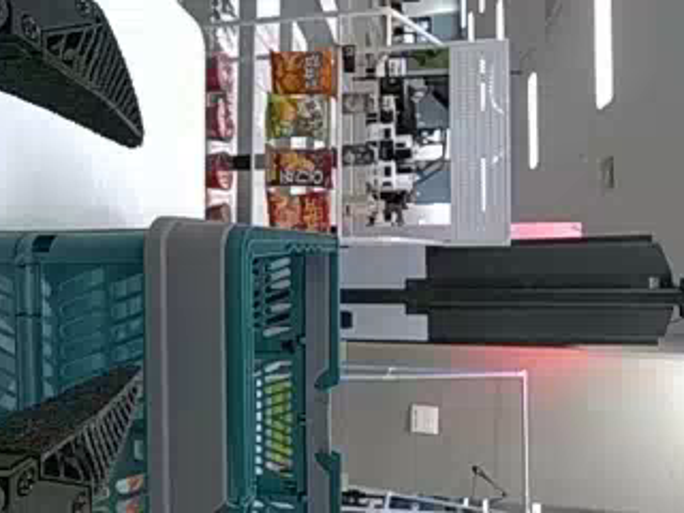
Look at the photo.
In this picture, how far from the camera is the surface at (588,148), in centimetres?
425.2

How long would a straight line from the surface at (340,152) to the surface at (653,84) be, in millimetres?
3178

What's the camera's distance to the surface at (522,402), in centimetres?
211.8

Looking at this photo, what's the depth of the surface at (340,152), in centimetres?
142.8

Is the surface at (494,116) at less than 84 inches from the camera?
Yep

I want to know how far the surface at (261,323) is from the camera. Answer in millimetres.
553

